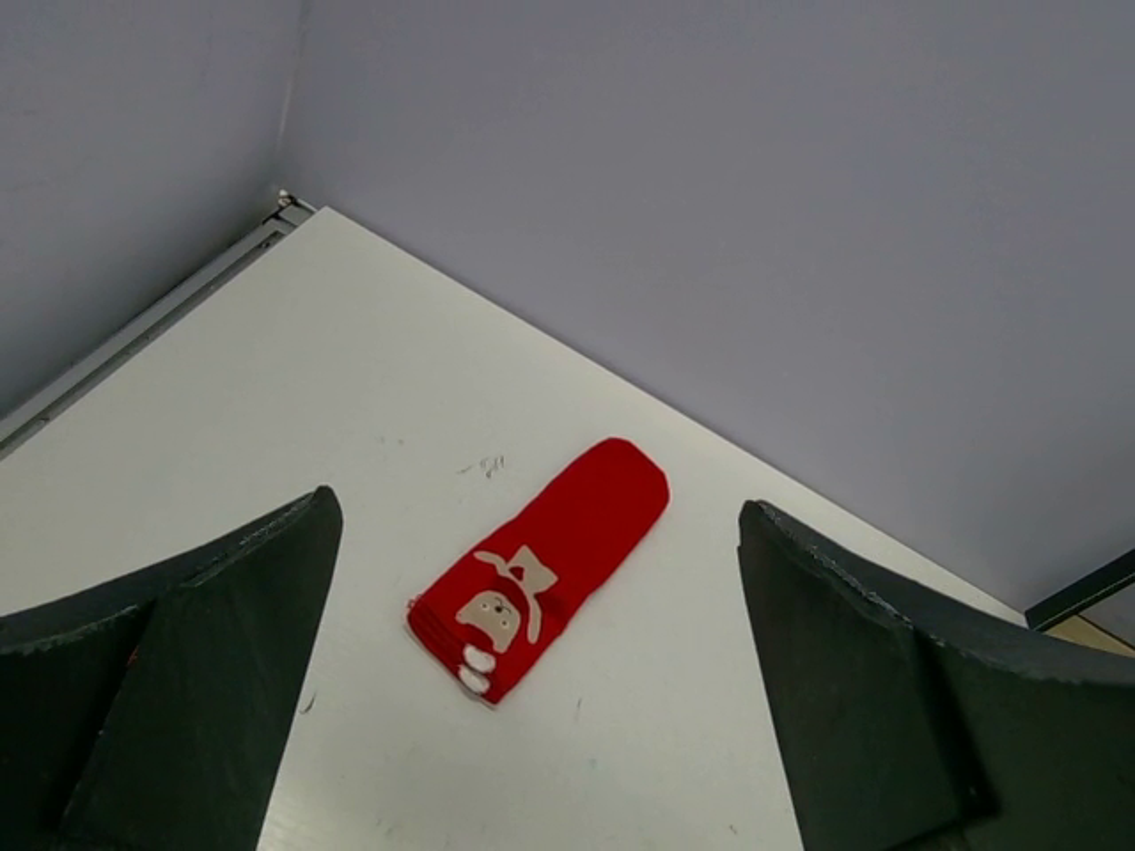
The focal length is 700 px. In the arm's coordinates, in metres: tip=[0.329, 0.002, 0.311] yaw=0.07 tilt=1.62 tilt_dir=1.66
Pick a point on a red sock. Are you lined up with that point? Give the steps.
Red sock: at (502, 603)
Where the gripper would land if it went straight down: (297, 823)
Error right in the image ~ 0.096 m
Error up in the image ~ 0.140 m
Image right, in the arm's axes = (cos(yaw), sin(yaw)) = (cos(0.07), sin(0.07)) = (0.998, 0.070)
Image up, in the arm's axes = (-sin(yaw), cos(yaw)) = (-0.070, 0.998)
Move = error right * image right + error up * image up = 0.096 * (0.998, 0.070) + 0.140 * (-0.070, 0.998) = (0.086, 0.146) m
Goal = tip + move = (0.329, 0.002) + (0.086, 0.146) = (0.415, 0.148) m
Length of the move = sqrt(0.086**2 + 0.146**2) = 0.169 m
Lined up (within 0.02 m)? 0.169 >= 0.02, so no
